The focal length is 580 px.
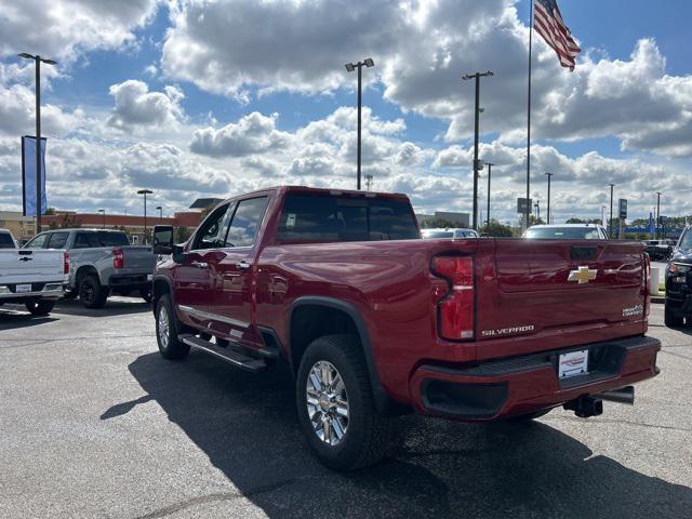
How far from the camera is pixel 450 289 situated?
10.0 ft

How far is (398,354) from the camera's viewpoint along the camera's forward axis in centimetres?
329

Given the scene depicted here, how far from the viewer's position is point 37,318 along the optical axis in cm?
1166

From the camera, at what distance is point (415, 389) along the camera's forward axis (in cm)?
318

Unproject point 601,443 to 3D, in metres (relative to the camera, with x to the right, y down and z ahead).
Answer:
(1.89, 1.36, 4.27)

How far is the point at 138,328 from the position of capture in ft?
33.1

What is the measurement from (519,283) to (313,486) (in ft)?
5.75

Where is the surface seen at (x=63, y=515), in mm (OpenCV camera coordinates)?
(-1557, 1408, 3188)

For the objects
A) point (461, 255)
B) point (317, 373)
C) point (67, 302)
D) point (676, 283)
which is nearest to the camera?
point (461, 255)

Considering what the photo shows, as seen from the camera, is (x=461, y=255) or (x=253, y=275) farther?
(x=253, y=275)

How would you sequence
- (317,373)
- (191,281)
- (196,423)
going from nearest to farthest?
(317,373)
(196,423)
(191,281)

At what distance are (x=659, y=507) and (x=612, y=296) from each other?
4.09ft

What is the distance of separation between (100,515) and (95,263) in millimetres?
10737

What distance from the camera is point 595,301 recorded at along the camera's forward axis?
11.9 ft

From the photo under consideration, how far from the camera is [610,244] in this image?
370 cm

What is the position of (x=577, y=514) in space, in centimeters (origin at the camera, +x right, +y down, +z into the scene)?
(127, 140, 318)

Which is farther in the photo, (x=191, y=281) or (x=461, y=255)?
(x=191, y=281)

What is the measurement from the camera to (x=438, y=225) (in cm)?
5728

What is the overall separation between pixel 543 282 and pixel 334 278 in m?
1.28

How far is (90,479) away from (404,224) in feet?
11.4

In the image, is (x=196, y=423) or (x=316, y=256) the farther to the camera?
(x=196, y=423)

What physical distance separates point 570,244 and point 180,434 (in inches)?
125

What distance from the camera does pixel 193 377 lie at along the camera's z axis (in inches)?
251
